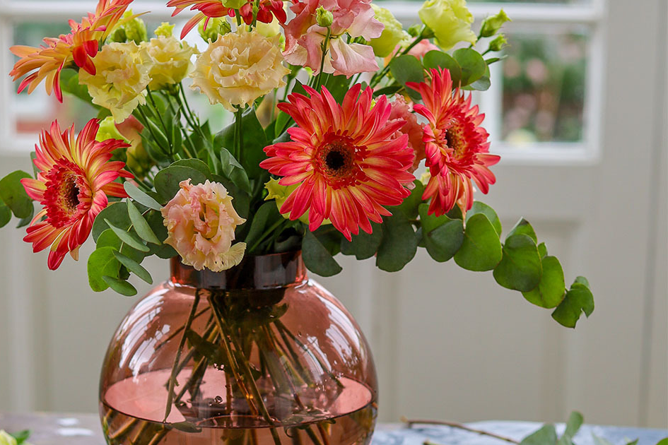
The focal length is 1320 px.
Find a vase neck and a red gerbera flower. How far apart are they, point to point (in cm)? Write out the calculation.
Vase neck: pixel (244, 273), depth ≈ 97.0 cm
Red gerbera flower: pixel (341, 159), depth ≈ 89.9 cm
Difference across the image ≈ 10.3 cm
Depth difference = 97.0 - 89.9 = 7.1 cm
Straight-line distance = √(difference across the image² + depth difference²) = √(10.3² + 7.1²) = 12.5 cm
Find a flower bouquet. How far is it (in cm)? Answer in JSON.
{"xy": [259, 212], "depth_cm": 94.9}
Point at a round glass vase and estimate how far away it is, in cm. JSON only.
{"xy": [237, 392], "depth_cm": 94.7}
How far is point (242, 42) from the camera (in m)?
0.89
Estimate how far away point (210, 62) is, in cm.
89.6
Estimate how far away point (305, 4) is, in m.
0.90
